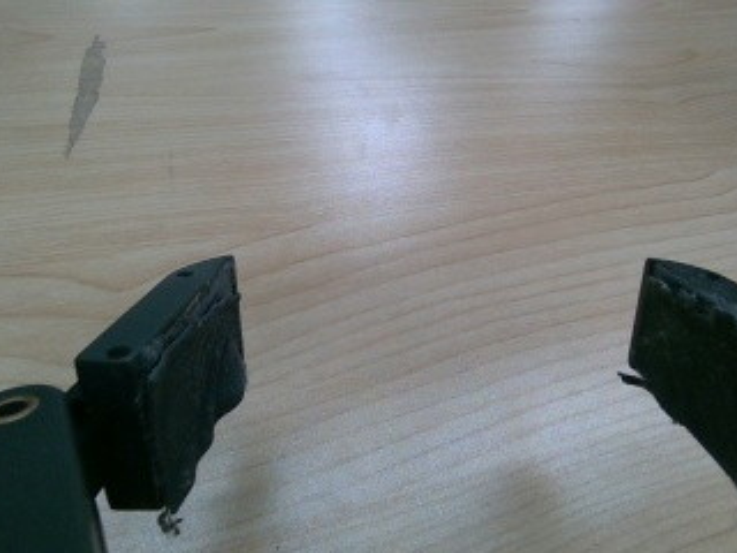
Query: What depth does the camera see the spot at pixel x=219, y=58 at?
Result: The spot at pixel x=219, y=58 sits about 226 millimetres away.
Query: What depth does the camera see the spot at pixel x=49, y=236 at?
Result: The spot at pixel x=49, y=236 sits about 153 millimetres away.
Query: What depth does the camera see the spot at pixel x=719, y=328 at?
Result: The spot at pixel x=719, y=328 sits about 72 millimetres away.
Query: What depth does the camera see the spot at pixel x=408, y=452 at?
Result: The spot at pixel x=408, y=452 sits about 116 millimetres away.
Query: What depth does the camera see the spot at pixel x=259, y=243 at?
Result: The spot at pixel x=259, y=243 sits about 156 millimetres away.
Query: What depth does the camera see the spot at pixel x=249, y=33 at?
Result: The spot at pixel x=249, y=33 sits about 242 millimetres away.
